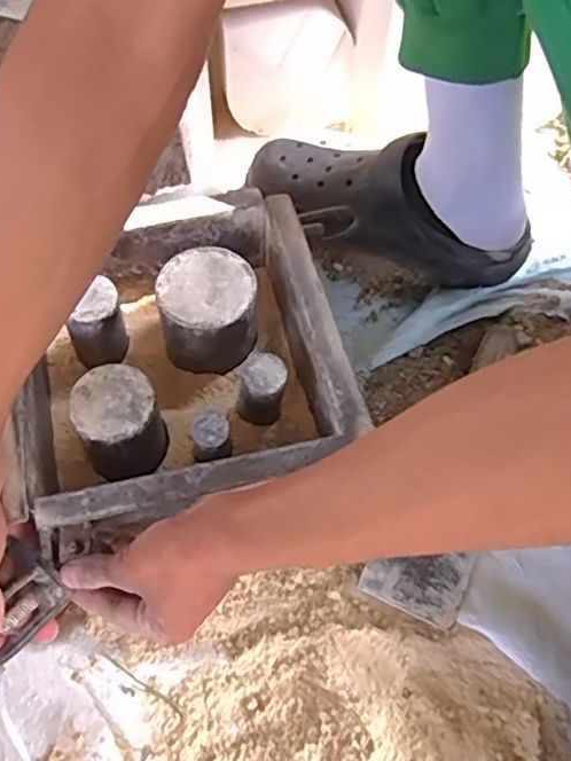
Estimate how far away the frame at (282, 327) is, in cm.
49.4
